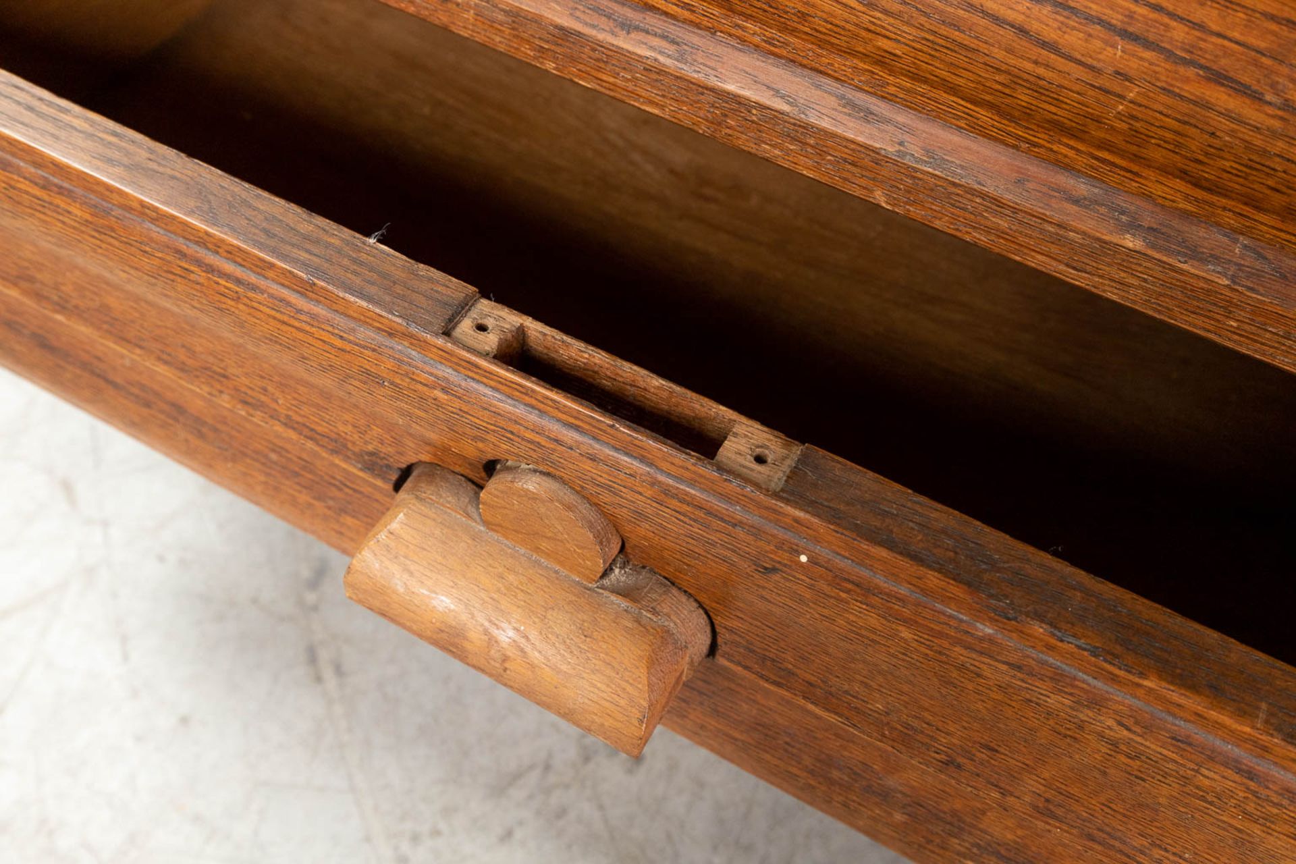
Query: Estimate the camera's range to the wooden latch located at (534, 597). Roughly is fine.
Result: 46 cm
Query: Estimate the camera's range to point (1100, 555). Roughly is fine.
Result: 55 cm
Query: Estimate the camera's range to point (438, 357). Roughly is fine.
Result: 44 cm
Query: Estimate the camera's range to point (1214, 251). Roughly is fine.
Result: 43 cm
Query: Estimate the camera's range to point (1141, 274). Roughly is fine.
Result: 43 cm
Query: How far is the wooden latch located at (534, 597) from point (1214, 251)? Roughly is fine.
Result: 19 cm
